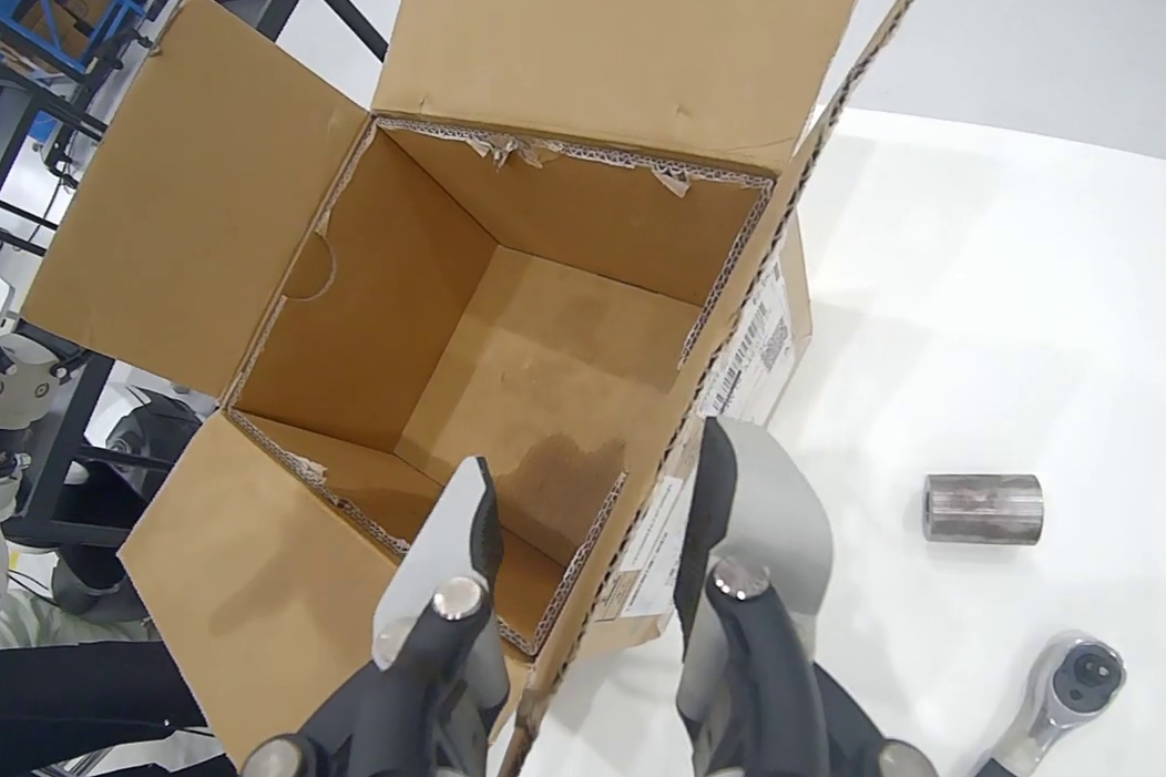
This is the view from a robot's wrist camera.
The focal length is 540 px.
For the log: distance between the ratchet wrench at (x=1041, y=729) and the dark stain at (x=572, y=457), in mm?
324 millimetres
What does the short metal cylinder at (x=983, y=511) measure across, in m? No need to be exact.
0.04 metres
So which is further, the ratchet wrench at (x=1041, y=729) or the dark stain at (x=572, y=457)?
The dark stain
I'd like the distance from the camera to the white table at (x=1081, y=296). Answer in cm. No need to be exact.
30 centimetres
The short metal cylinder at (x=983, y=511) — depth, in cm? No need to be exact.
27 centimetres
